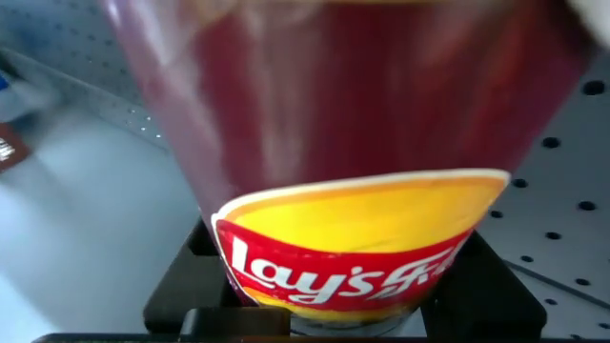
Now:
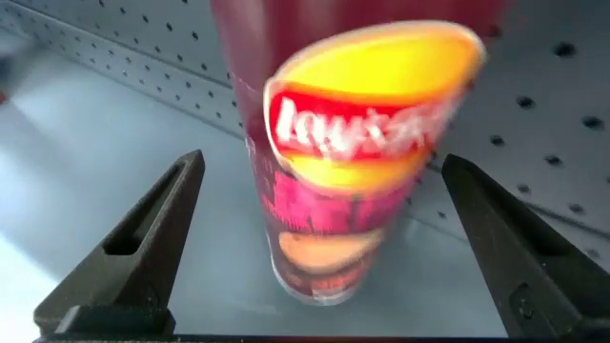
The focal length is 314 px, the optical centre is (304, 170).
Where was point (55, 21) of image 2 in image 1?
[82, 83]
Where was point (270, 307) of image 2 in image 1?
out of view
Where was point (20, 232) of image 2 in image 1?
[29, 284]
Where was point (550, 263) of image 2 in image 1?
on the gripper
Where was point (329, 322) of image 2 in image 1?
out of view
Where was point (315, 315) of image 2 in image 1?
out of view
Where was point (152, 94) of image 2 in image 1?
[164, 149]
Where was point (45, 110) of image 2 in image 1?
[64, 162]
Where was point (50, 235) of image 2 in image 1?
[57, 289]
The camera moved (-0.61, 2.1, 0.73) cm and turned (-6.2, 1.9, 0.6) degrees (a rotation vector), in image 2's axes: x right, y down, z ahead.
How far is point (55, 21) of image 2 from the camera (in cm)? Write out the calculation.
In image 1: (82, 83)
Lens distortion: small
Without the rotation = (82, 83) rotated by (6.2, -1.9, -0.6) degrees = (56, 45)
Parallax in y = 45 - 21 = 24 px
Pixels from centre = 45 - 170 = -125 px
Depth = (focal length · move down - pixels from centre · move ahead) / parallax = (314 · 2.1 - (-125) · 0.73) / 24 = (659.4 - (-91.25)) / 24 = 750.65 / 24 = 31.3 cm
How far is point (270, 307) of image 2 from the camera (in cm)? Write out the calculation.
In image 1: out of view, so can't triangulate
Depth by eye ≈ 21.9 cm
